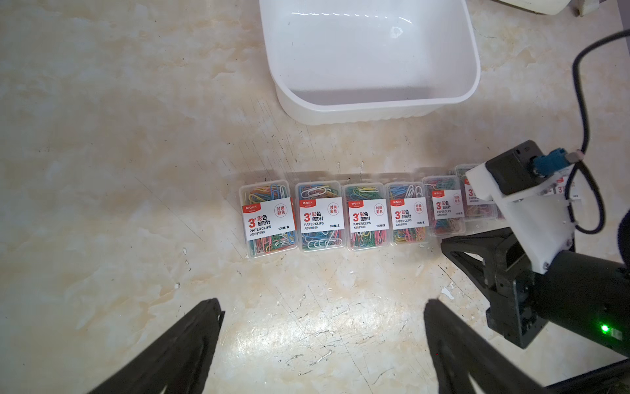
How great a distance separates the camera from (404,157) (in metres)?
0.29

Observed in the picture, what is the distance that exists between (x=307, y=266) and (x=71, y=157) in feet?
0.82

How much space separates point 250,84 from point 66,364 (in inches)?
11.82

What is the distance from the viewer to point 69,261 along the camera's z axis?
0.656ft

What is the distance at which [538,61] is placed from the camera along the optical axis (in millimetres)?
362

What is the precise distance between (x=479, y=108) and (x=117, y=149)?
17.98 inches

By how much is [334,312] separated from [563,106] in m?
0.48

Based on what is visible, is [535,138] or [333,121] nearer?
[333,121]

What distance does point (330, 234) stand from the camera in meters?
0.23

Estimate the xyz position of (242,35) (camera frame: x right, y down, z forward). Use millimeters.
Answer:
(-88, -170, 260)

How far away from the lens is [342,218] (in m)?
0.24

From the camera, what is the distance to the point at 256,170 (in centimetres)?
24.7

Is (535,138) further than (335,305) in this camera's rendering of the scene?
Yes

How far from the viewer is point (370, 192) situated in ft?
0.81

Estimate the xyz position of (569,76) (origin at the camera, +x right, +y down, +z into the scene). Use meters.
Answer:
(0.431, -0.180, 0.374)

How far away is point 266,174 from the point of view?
24.9cm

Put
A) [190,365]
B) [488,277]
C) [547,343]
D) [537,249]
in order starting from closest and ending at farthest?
[190,365] < [537,249] < [488,277] < [547,343]

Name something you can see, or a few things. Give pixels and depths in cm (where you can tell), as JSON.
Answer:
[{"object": "storage box", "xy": [374, 108]}, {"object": "desk", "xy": [102, 170], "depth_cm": 21.4}]
